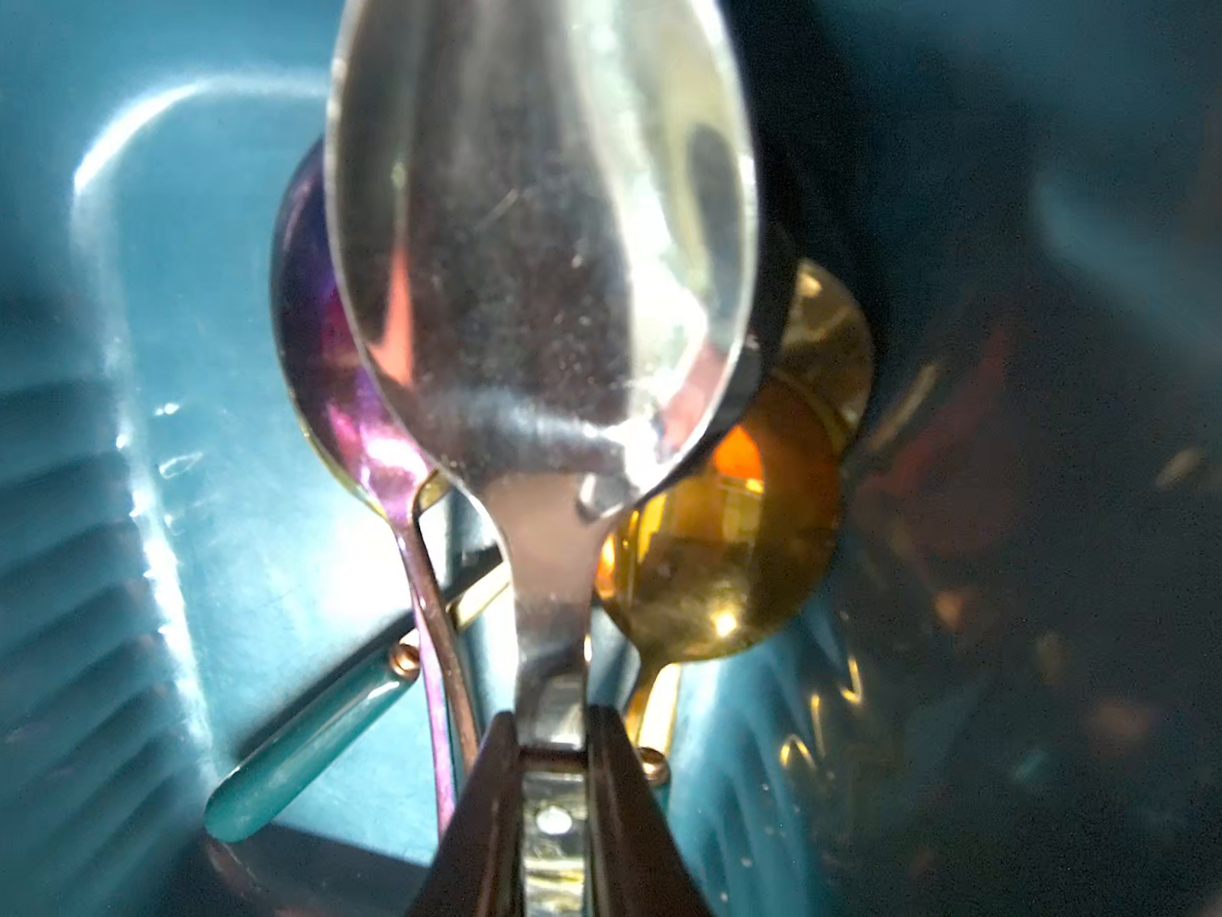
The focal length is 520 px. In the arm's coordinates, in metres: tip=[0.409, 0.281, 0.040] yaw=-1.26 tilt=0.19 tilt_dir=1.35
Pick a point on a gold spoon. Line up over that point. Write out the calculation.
Gold spoon: pixel (742, 555)
Going straight down, the gripper lands at: (557, 743)
Offset right in the picture ~ 0.030 m
Offset up in the picture ~ 0.034 m
Picture right, in the arm's axes = (cos(yaw), sin(yaw)) = (cos(-1.26), sin(-1.26)) = (0.306, -0.952)
Picture up, in the arm's axes = (-sin(yaw), cos(yaw)) = (0.952, 0.306)
Move = offset right * picture right + offset up * picture up = 0.030 * (0.306, -0.952) + 0.034 * (0.952, 0.306) = (0.042, -0.018) m
New position = tip + move = (0.409, 0.281) + (0.042, -0.018) = (0.451, 0.263) m
Length of the move = sqrt(0.042**2 + (-0.018)**2) = 0.046 m
Lined up to begin with (within 0.02 m)? 0.046 >= 0.02, so no
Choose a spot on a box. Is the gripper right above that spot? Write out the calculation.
Box: pixel (27, 319)
Going straight down, the gripper lands at: (557, 743)
Offset right in the picture ~ -0.109 m
Offset up in the picture ~ 0.066 m
Picture right, in the arm's axes = (cos(yaw), sin(yaw)) = (cos(-1.26), sin(-1.26)) = (0.306, -0.952)
Picture up, in the arm's axes = (-sin(yaw), cos(yaw)) = (0.952, 0.306)
Move = offset right * picture right + offset up * picture up = -0.109 * (0.306, -0.952) + 0.066 * (0.952, 0.306) = (0.029, 0.124) m
New position = tip + move = (0.409, 0.281) + (0.029, 0.124) = (0.438, 0.405) m
Length of the move = sqrt(0.029**2 + 0.124**2) = 0.127 m
Lined up (within 0.02 m)? 0.127 >= 0.02, so no
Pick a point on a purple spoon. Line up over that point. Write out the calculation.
Purple spoon: pixel (318, 358)
Going straight down, the gripper lands at: (557, 743)
Offset right in the picture ~ -0.043 m
Offset up in the picture ~ 0.063 m
Picture right, in the arm's axes = (cos(yaw), sin(yaw)) = (cos(-1.26), sin(-1.26)) = (0.306, -0.952)
Picture up, in the arm's axes = (-sin(yaw), cos(yaw)) = (0.952, 0.306)
Move = offset right * picture right + offset up * picture up = -0.043 * (0.306, -0.952) + 0.063 * (0.952, 0.306) = (0.047, 0.060) m
New position = tip + move = (0.409, 0.281) + (0.047, 0.060) = (0.456, 0.341) m
Length of the move = sqrt(0.047**2 + 0.060**2) = 0.076 m
Lined up to begin with (within 0.02 m)? 0.076 >= 0.02, so no
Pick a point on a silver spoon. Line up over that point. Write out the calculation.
Silver spoon: pixel (543, 278)
Going straight down, the gripper lands at: (557, 743)
Offset right in the picture ~ -0.002 m
Offset up in the picture ~ 0.076 m
Picture right, in the arm's axes = (cos(yaw), sin(yaw)) = (cos(-1.26), sin(-1.26)) = (0.306, -0.952)
Picture up, in the arm's axes = (-sin(yaw), cos(yaw)) = (0.952, 0.306)
Move = offset right * picture right + offset up * picture up = -0.002 * (0.306, -0.952) + 0.076 * (0.952, 0.306) = (0.072, 0.025) m
New position = tip + move = (0.409, 0.281) + (0.072, 0.025) = (0.481, 0.306) m
Length of the move = sqrt(0.072**2 + 0.025**2) = 0.076 m
Lined up to begin with (within 0.02 m)? 0.076 >= 0.02, so no
